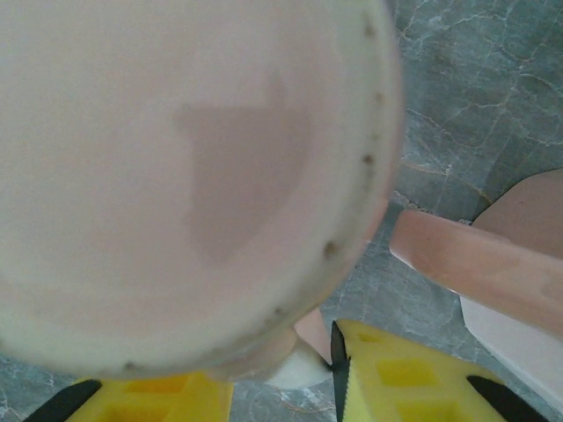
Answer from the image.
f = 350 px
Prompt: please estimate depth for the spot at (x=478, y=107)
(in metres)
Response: 0.127

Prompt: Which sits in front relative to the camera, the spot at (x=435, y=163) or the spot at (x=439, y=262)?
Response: spot at (x=439, y=262)

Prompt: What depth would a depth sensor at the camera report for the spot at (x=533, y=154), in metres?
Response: 0.129

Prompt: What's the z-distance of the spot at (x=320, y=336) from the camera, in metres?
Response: 0.086

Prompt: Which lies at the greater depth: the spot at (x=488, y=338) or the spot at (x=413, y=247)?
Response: spot at (x=488, y=338)

